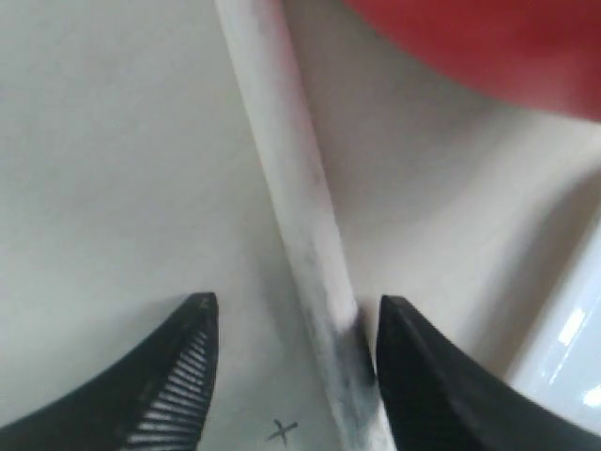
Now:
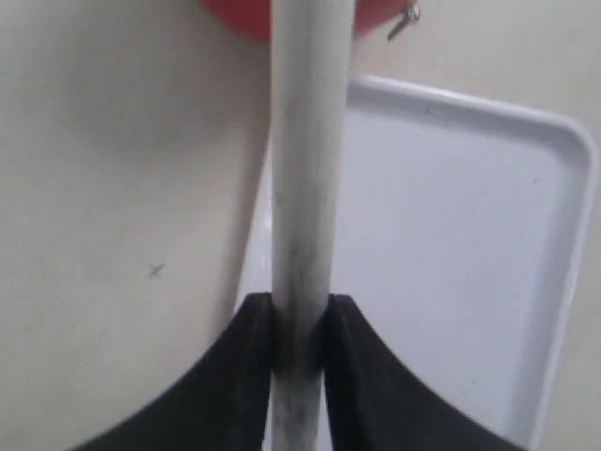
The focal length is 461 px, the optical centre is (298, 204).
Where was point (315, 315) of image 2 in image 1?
moved
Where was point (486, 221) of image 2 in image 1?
out of view
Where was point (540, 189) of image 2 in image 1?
out of view
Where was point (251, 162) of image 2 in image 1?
[513, 266]
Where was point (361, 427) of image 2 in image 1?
on the gripper
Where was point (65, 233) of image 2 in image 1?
[134, 327]
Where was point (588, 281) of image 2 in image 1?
out of view
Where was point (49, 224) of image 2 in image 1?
[108, 304]
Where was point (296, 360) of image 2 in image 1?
moved
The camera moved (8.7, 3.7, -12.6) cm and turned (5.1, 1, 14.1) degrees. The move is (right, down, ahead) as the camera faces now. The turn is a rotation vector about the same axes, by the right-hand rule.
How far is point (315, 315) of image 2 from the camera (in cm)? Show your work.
Match in image 1: it moved, so can't triangulate
Depth ≈ 10.5 cm
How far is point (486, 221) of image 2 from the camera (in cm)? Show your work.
Match in image 1: out of view, so can't triangulate
Depth ≈ 27.6 cm
